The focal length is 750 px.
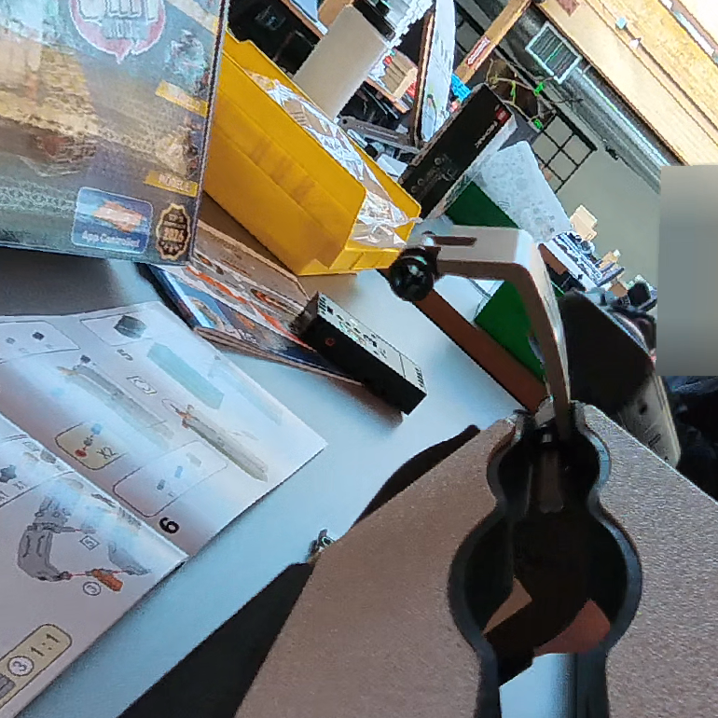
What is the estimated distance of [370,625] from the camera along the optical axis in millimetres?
85

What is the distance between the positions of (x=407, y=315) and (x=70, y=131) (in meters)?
0.56

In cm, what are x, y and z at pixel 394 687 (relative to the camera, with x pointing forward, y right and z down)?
(7.5, 0.4, 3.4)

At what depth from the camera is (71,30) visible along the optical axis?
1.253 ft

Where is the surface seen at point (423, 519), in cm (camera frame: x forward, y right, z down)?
(10.2, 1.0, 2.3)

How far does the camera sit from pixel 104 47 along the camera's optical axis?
40.1 cm

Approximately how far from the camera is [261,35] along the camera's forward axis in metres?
4.83

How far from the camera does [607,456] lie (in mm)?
110

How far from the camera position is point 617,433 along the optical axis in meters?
0.12

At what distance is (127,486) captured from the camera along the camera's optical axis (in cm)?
32.3

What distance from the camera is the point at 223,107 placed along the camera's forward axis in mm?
727

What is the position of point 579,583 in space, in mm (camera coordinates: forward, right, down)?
(260, 82, 84)

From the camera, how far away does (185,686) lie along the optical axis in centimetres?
8.2
